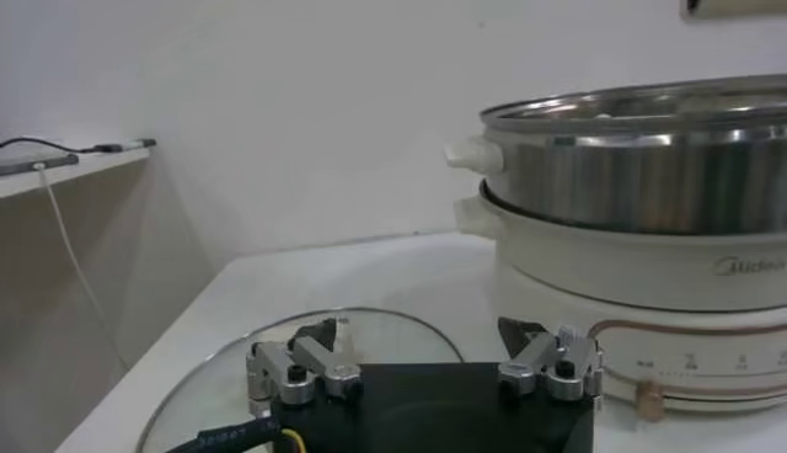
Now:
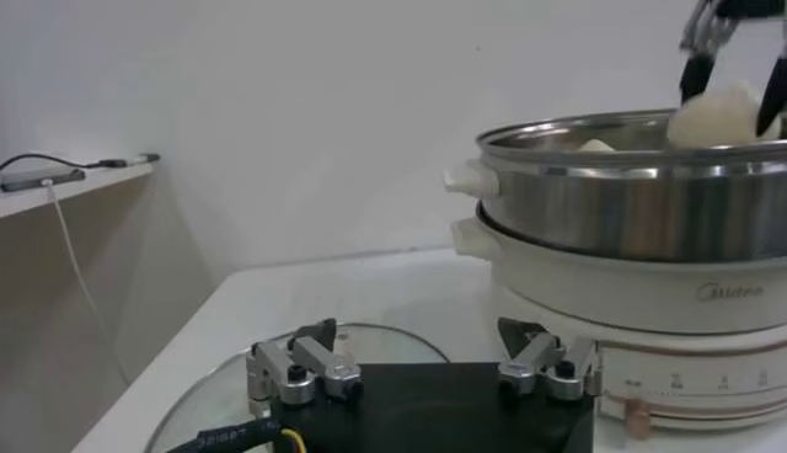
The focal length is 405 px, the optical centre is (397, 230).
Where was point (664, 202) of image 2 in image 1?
[679, 171]
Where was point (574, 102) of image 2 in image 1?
[581, 80]
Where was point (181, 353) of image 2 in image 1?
[180, 339]
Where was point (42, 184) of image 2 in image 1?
[34, 167]
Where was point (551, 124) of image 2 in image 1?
[558, 101]
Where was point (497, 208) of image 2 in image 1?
[501, 184]
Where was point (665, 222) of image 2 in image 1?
[681, 192]
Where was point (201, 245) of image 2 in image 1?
[200, 232]
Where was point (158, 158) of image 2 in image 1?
[154, 143]
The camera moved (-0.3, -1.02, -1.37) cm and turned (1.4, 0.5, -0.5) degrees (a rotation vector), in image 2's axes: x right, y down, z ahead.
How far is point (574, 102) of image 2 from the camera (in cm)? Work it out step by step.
Same point in image 1: (581, 80)
Lens distortion: small
Corrected for the turn = (581, 80) rotated by (-1.4, -0.5, 0.5) degrees = (576, 93)
Parallax in y = 93 − 102 = -9 px, too small to triangulate
Estimated depth ≈ 64.9 cm
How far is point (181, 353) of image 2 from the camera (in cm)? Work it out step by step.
Same point in image 1: (180, 339)
Lens distortion: small
Corrected for the turn = (180, 339) rotated by (-1.4, -0.5, 0.5) degrees = (173, 348)
Parallax in x = 173 − 181 = -8 px, too small to triangulate
Estimated depth ≈ 49.3 cm
